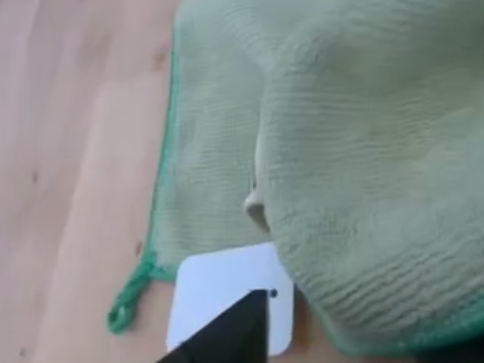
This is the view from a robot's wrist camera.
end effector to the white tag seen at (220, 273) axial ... 3.9 centimeters
